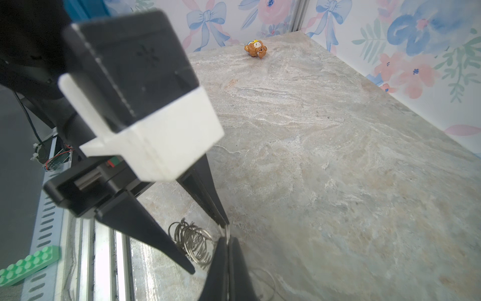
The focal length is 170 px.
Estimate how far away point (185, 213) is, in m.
0.292
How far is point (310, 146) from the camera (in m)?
0.379
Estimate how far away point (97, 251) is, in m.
0.260
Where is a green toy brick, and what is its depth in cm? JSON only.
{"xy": [35, 261], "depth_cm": 23.4}
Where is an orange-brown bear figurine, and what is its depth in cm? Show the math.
Location: (256, 48)
Edges: (249, 42), (263, 56)
Span in the image = sqrt((263 - 249)**2 + (56 - 42)**2) = 20 px
Physical span ~ 6.3 cm
Depth = focal length * physical span / span in the image = 170 * 6.3 / 20 = 53.5 cm
